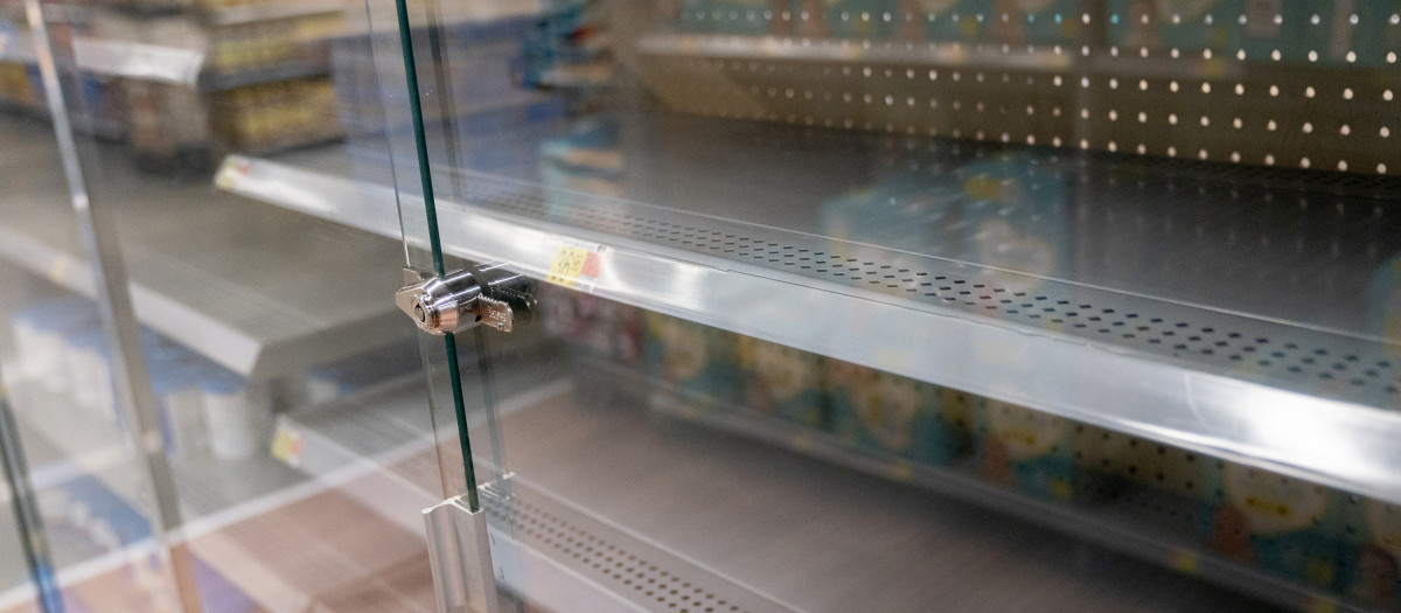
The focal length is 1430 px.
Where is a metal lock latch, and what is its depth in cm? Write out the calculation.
Position in the image: (467, 300)
Edges: (394, 301), (534, 297)
Span in the image = √((534 - 394)² + (301 - 297)²) = 140 px
True span ≈ 6.0 cm
Distance from the camera = focal length × true span / span in the image = 1430 × 6.0 / 140 = 61.3 cm
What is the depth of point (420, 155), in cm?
60.7
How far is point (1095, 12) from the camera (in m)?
0.71
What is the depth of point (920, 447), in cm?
77.1
